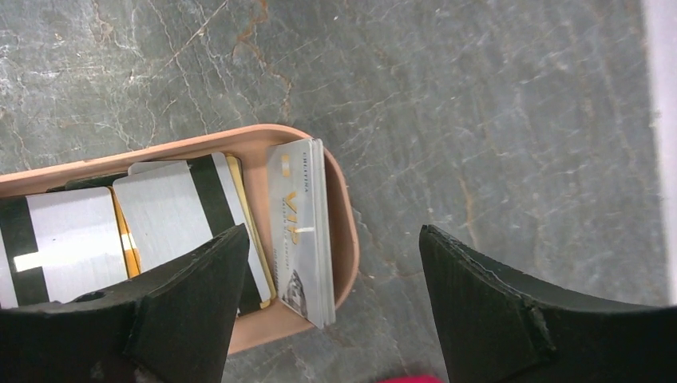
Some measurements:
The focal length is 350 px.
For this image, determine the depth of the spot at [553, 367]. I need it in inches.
2.4 in.
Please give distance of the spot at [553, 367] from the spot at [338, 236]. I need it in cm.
12.4 cm.
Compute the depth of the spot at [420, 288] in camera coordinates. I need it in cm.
23.2 cm.
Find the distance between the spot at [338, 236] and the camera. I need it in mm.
178 mm.
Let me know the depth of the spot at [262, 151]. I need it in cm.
19.5 cm.
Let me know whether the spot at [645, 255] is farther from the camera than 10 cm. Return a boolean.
True
